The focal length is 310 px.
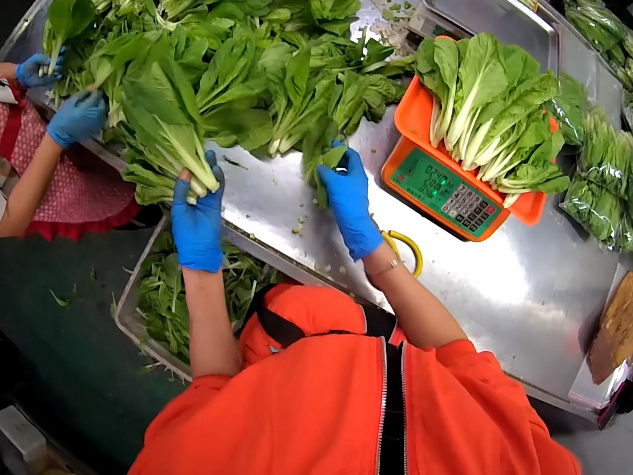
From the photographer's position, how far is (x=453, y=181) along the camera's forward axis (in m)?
0.47

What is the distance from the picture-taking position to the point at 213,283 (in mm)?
392

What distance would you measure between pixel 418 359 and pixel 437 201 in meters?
0.32

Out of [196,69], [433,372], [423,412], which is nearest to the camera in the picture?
[423,412]

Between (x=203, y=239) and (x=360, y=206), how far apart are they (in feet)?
0.69

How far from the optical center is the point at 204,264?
38.1 centimetres

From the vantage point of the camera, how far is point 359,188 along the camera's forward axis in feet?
1.38

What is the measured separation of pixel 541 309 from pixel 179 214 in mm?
718

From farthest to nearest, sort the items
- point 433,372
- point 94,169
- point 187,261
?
point 94,169 > point 187,261 > point 433,372

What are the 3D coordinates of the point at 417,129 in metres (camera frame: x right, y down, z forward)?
(0.150, -0.158, 0.420)

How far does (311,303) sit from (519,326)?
46.7 centimetres

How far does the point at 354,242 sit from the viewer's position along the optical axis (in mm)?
404

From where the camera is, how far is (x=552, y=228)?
21.47 inches

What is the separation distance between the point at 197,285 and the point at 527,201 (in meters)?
0.54

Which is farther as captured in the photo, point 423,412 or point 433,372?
point 433,372

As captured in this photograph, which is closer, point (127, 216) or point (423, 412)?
point (423, 412)

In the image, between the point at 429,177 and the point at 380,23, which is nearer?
the point at 429,177

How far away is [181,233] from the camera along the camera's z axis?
1.190 ft

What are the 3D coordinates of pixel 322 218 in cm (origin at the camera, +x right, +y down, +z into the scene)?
(1.1, -3.2, 52.8)

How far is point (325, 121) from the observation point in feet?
1.52

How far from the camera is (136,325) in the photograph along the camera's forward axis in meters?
1.07

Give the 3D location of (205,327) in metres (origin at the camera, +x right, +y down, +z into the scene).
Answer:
(-0.146, 0.120, 0.381)

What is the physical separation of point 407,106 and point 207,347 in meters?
0.44
